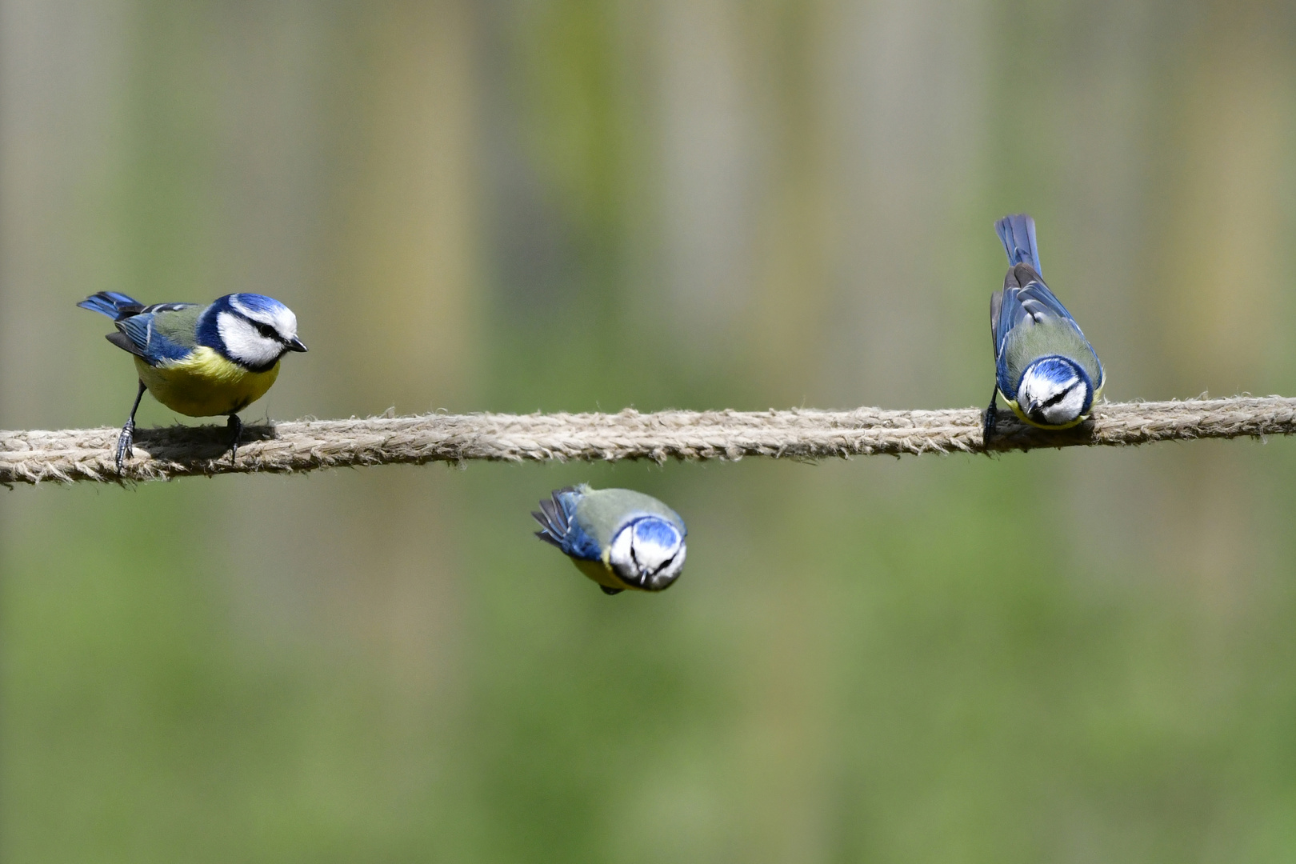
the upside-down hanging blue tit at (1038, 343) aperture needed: 4 cm
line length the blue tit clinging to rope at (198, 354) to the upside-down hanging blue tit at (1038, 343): 39 cm
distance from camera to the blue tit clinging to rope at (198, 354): 54 cm
